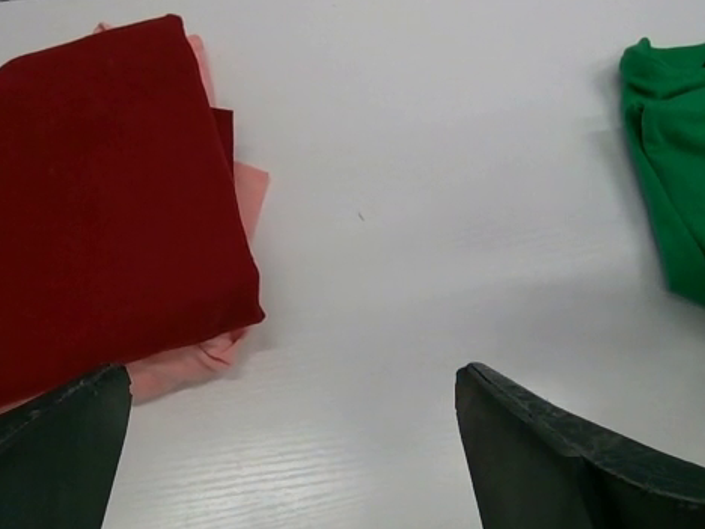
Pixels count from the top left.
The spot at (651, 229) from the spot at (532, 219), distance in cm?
Approximately 8 centimetres.
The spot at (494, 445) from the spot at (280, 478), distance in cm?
Approximately 24 centimetres.
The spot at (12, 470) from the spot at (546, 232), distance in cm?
Approximately 37 centimetres.
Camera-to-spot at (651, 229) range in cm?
Approximately 41 centimetres.
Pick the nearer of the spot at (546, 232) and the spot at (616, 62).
The spot at (546, 232).
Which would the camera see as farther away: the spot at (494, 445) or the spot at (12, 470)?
The spot at (494, 445).
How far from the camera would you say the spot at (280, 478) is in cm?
Approximately 33 centimetres.
